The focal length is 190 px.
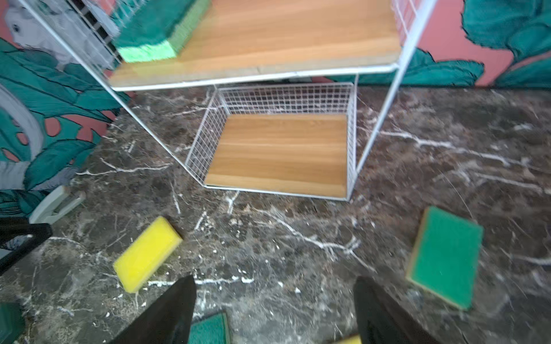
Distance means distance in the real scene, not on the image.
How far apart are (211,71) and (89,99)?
657mm

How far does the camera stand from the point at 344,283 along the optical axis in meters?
0.301

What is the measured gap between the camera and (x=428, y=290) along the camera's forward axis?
0.890 feet

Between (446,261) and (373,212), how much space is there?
0.366 ft

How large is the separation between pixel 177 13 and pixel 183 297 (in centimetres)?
25.6

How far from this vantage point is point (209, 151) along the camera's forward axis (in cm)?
47.4

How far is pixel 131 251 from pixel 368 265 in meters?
0.425

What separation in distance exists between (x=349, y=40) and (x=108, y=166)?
0.623 m

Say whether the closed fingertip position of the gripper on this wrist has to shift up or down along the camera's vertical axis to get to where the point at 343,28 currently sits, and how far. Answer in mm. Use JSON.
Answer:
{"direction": "up", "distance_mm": 171}

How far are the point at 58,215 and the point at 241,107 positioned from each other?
0.502 m

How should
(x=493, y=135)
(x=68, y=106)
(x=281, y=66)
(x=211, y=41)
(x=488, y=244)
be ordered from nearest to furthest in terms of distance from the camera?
(x=281, y=66) < (x=211, y=41) < (x=488, y=244) < (x=493, y=135) < (x=68, y=106)

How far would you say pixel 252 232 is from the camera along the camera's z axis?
0.364m

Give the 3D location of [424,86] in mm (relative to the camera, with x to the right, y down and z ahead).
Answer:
(353, -201, 453)

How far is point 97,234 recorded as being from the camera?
42.7 cm

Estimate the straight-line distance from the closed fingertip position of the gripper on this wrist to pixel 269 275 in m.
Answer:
0.254

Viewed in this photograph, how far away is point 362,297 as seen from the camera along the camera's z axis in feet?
0.285

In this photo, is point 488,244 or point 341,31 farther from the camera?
point 488,244

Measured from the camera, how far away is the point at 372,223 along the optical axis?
13.15 inches

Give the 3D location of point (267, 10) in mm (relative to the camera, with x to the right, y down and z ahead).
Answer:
(-6, -170, 209)

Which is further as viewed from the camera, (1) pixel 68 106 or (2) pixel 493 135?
(1) pixel 68 106

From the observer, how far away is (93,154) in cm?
55.0

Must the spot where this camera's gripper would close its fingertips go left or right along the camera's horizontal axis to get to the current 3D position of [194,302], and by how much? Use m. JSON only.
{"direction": "left", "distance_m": 0.038}

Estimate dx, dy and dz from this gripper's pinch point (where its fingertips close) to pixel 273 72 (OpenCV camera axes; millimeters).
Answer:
(2, -136, 75)

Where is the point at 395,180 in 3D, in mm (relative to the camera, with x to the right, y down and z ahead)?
(228, 5, 359)

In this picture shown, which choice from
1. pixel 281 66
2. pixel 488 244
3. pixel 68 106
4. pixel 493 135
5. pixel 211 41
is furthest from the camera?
pixel 68 106

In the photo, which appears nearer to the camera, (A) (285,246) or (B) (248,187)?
(A) (285,246)

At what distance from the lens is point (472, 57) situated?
408 millimetres
